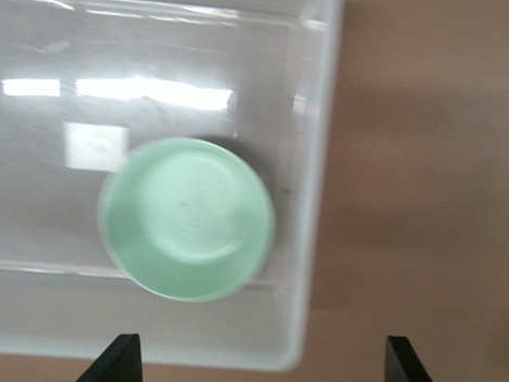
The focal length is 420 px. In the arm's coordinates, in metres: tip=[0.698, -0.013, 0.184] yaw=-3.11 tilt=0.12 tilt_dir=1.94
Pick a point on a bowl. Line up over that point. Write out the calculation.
Bowl: at (189, 220)
Going straight down, the gripper lands at: (267, 247)
Gap right in the image ≈ -0.064 m
Gap up in the image ≈ 0.014 m
Image right, in the arm's axes = (cos(yaw), sin(yaw)) = (cos(-3.11), sin(-3.11)) = (-1.000, -0.032)
Image up, in the arm's axes = (-sin(yaw), cos(yaw)) = (0.032, -1.000)
Move = gap right × image right + gap up × image up = -0.064 × (-1.000, -0.032) + 0.014 × (0.032, -1.000) = (0.064, -0.012) m
New position = tip + move = (0.698, -0.013) + (0.064, -0.012) = (0.762, -0.025) m
Length of the move = √(0.064² + (-0.012)²) = 0.065 m
Lined up before the move (within 0.02 m)? 0.065 ≥ 0.02, so no
